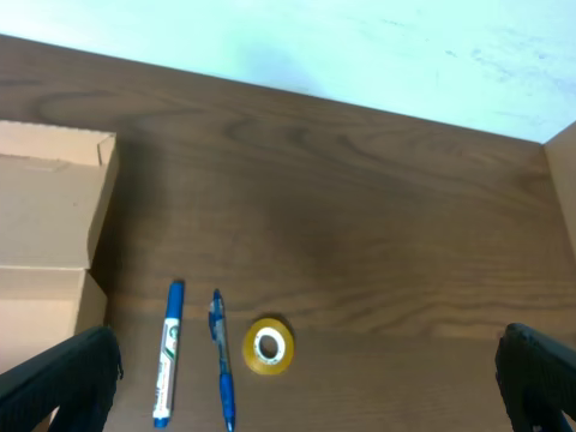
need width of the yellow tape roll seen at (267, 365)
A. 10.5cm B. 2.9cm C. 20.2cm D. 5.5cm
D
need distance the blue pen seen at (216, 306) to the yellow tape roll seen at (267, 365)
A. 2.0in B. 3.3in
B
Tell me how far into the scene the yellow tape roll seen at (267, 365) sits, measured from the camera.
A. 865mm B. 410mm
B
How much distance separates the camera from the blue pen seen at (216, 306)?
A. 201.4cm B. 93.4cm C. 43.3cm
C
